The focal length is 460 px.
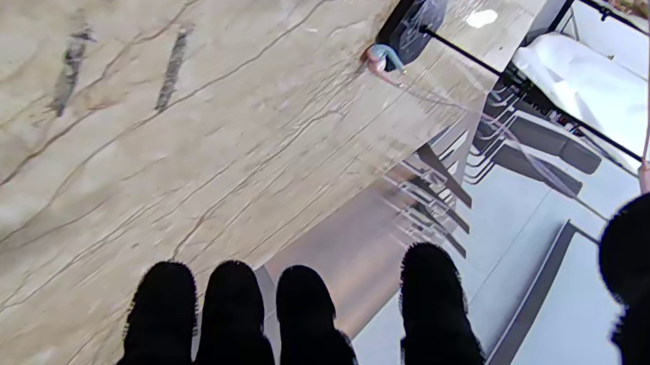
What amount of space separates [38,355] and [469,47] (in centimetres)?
58.2

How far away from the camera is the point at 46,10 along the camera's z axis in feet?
0.552

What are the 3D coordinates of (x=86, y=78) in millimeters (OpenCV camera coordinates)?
(-105, -46, 201)

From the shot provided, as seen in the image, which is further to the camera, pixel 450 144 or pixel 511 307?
pixel 450 144

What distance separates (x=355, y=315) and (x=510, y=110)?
77.9 cm

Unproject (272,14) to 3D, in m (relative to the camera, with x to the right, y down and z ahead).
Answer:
(-0.031, -0.100, 0.269)

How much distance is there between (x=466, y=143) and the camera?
1071mm

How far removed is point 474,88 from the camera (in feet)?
2.686

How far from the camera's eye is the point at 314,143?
43.8cm

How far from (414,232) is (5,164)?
0.641 m

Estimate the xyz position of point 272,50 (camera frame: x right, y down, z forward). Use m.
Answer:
(-0.033, -0.085, 0.292)

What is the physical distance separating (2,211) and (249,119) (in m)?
0.158

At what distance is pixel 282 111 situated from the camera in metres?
0.351

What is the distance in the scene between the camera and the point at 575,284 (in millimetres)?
824

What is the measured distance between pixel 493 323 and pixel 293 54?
532 millimetres

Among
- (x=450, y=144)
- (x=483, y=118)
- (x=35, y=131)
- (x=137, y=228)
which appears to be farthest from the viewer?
(x=483, y=118)

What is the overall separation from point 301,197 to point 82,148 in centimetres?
29.4

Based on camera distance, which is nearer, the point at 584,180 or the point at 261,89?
the point at 261,89

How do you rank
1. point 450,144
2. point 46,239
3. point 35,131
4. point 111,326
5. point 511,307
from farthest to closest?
1. point 450,144
2. point 511,307
3. point 111,326
4. point 46,239
5. point 35,131

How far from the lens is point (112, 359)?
1.334ft

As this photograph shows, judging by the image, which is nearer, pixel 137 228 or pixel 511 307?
pixel 137 228

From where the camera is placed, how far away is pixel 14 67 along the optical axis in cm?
17.3

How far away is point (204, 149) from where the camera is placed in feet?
1.004
